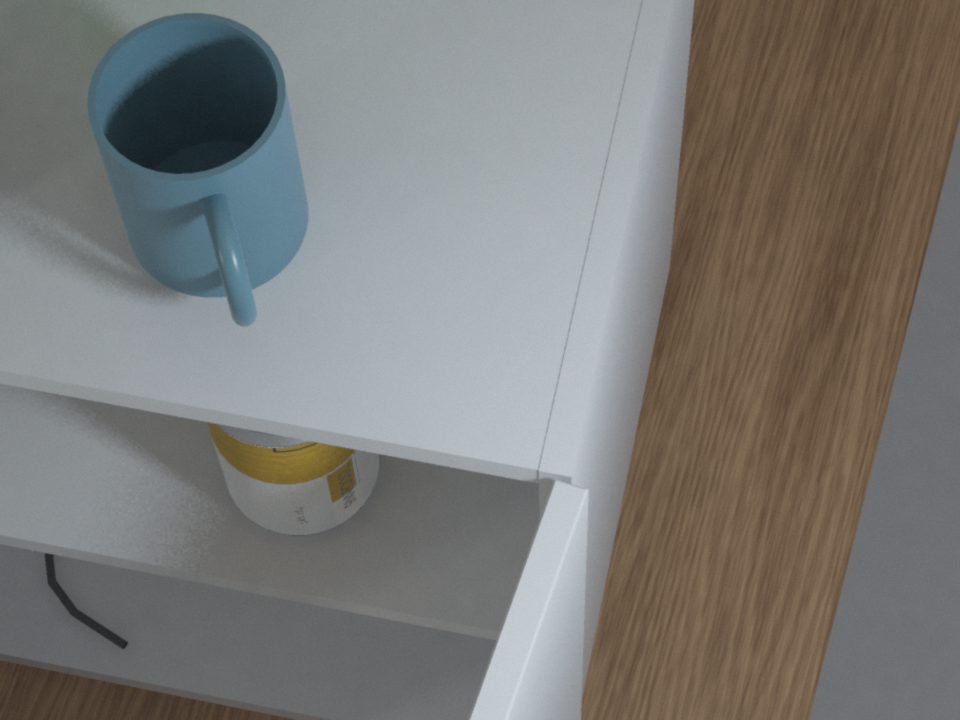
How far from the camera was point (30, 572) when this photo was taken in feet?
4.296

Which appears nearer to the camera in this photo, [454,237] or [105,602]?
[454,237]

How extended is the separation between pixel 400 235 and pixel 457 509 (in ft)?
0.653

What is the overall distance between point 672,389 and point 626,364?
23.5 cm

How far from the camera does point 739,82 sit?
4.776 feet

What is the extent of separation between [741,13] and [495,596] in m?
0.535

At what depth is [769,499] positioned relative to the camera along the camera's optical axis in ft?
4.365

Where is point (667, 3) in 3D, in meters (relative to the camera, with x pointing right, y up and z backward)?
(0.080, 0.152, -0.999)

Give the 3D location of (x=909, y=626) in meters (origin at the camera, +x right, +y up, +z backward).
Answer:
(0.360, -0.223, -1.956)

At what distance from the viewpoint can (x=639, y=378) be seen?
4.198 feet

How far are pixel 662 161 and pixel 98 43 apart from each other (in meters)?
0.285

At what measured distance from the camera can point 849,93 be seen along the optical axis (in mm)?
1450

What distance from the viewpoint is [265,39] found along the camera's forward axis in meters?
0.997

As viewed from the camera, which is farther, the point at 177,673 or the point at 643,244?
the point at 177,673

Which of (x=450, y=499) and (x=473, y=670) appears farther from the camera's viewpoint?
(x=473, y=670)

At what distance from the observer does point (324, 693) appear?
1273mm

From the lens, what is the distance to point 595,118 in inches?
38.37
